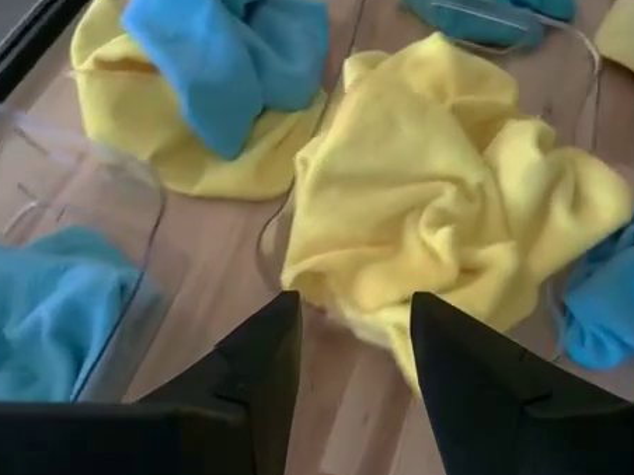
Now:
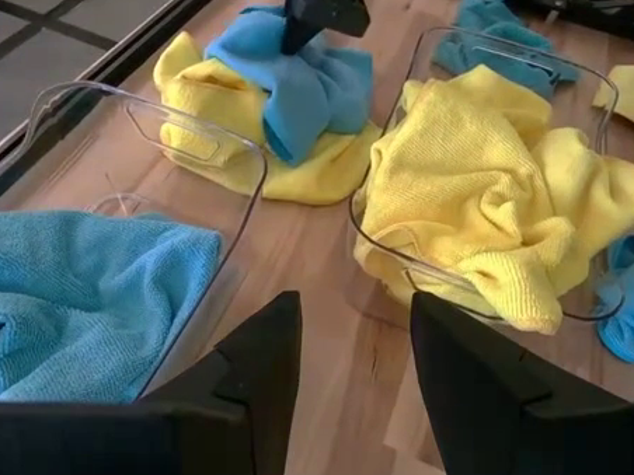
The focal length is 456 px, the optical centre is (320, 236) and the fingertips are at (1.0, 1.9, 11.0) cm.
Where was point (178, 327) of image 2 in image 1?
[84, 382]
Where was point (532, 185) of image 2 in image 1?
[482, 196]
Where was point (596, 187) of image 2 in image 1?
[556, 197]
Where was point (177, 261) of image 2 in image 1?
[76, 310]
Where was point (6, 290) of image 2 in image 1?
out of view
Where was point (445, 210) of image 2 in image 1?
[379, 232]
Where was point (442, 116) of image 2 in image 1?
[375, 119]
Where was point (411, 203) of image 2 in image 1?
[338, 228]
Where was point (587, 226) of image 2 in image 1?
[540, 248]
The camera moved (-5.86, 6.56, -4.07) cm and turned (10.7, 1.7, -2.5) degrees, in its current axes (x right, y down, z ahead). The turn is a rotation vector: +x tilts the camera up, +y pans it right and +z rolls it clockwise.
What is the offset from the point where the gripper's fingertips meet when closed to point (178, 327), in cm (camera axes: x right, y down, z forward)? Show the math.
In image 1: (84, 382)
Lens distortion: small
With the camera's turn undone = (84, 382) rotated by (-10.7, -1.7, 2.5) degrees = (38, 474)
Parallax in y = 474 - 327 = 147 px
Pixels from centre = 474 - 236 = 238 px
Depth = (focal length * move down - pixels from centre * move ahead) / parallax = (456 * 6.56 - 238 * (-4.07)) / 147 = (2991.36 - (-968.66)) / 147 = 3960.02 / 147 = 26.9 cm
Right of the camera = (x - centre x) * depth / focal length = (178 - 320) * 26.9 / 456 = -8.4 cm
Down from the camera = (y - centre y) * depth / focal length = (327 - 236) * 26.9 / 456 = 5.4 cm
Offset = (right, down, depth) - fingertips = (-8.4, 5.4, 26.9) - (1.0, 1.9, 11.0) = (-9.4, 3.5, 15.9) cm
Between the fingers? no
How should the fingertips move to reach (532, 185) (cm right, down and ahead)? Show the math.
In image 1: (482, 196)
Lens distortion: small
With the camera's turn undone = (482, 196) rotated by (-10.7, -1.7, 2.5) degrees = (467, 288)
Parallax in y = 288 - 185 = 103 px
Pixels from centre = 288 - 236 = 52 px
Depth = (focal length * move down - pixels from centre * move ahead) / parallax = (456 * 6.56 - 52 * (-4.07)) / 103 = (2991.36 - (-211.64)) / 103 = 3203 / 103 = 31.1 cm
Right of the camera = (x - centre x) * depth / focal length = (532 - 320) * 31.1 / 456 = 14.5 cm
Down from the camera = (y - centre y) * depth / focal length = (185 - 236) * 31.1 / 456 = -3.5 cm
Offset = (right, down, depth) - fingertips = (14.5, -3.5, 31.1) - (1.0, 1.9, 11.0) = (13.5, -5.4, 20.1) cm
Between the fingers? no
